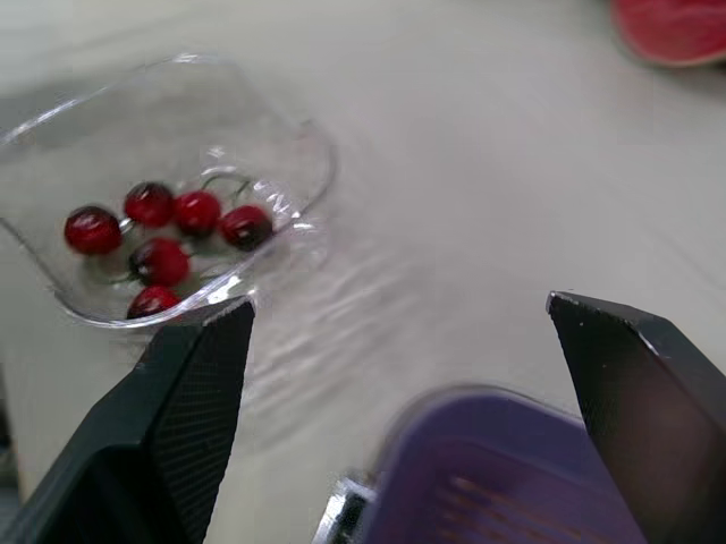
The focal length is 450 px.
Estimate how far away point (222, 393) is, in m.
0.080
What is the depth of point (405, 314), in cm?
25.7
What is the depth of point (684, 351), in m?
0.067
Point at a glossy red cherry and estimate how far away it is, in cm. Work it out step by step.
Pixel: (150, 201)
Edge pixels: (125, 204), (172, 204)
Apparent size = 172 − 125 = 47 px
Real size ≈ 2.9 cm
Distance = focal length × real size / apparent size = 450 × 2.9 / 47 = 27.8 cm
